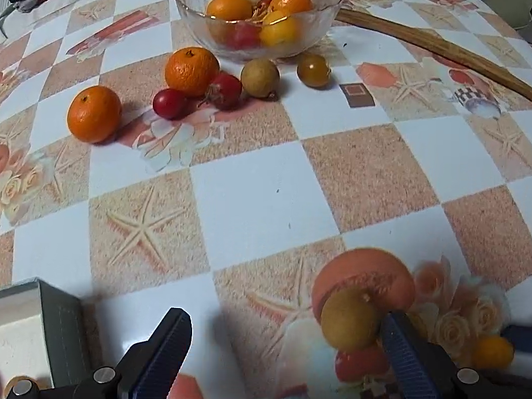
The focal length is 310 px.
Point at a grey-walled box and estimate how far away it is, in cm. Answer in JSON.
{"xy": [57, 319], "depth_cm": 10.4}
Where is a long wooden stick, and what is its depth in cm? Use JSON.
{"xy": [474, 62], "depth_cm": 22.0}
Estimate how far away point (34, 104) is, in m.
0.192
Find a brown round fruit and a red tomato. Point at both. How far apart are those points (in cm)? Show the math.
Brown round fruit: pixel (348, 319), depth ≈ 11.9 cm
Red tomato: pixel (358, 362), depth ≈ 13.0 cm
Difference in the image plane ≈ 2.6 cm
Depth difference = 13.0 − 11.9 = 1.1 cm
Distance = √(difference in the image plane² + depth difference²) = √(2.6² + 1.1²) = 2.8 cm
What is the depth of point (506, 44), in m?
0.263
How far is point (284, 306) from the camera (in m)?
0.140
